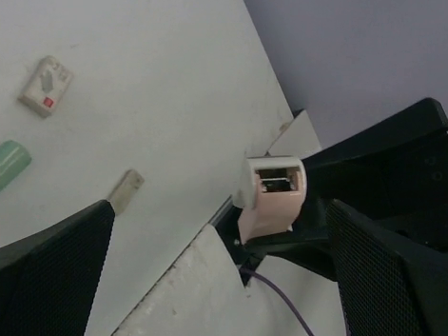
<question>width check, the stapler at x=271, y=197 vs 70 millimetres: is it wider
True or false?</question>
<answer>False.</answer>
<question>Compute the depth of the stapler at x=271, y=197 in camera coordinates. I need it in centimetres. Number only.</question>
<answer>17.7</answer>
